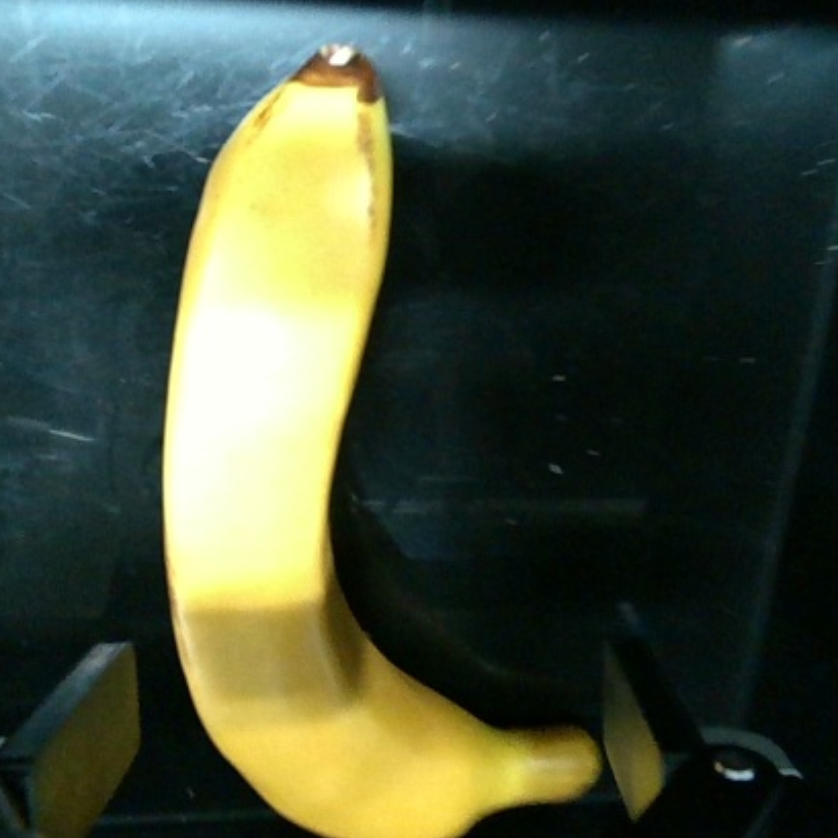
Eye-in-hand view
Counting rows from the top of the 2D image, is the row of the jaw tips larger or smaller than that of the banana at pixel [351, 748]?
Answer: Smaller
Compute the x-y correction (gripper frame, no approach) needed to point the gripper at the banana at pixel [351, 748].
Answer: Left by 0.6 centimeters, down by 2.8 centimeters
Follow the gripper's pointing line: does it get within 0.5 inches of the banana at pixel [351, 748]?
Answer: No
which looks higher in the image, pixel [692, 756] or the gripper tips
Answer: The gripper tips
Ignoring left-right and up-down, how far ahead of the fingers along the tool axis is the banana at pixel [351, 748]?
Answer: About 1.2 centimeters
